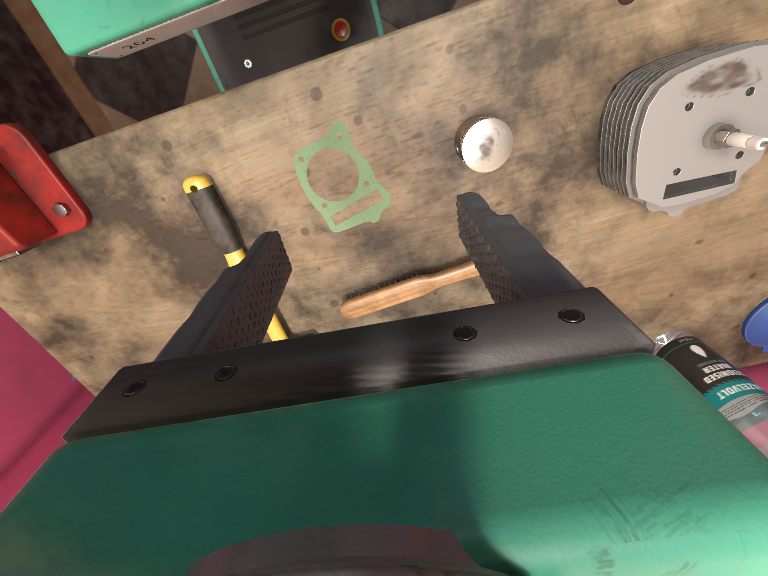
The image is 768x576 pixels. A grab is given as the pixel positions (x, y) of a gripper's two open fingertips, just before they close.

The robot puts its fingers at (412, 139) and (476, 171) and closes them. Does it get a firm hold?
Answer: No

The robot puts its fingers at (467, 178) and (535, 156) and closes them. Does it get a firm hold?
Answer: No

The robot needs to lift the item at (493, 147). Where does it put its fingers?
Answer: [[461, 172], [500, 109]]

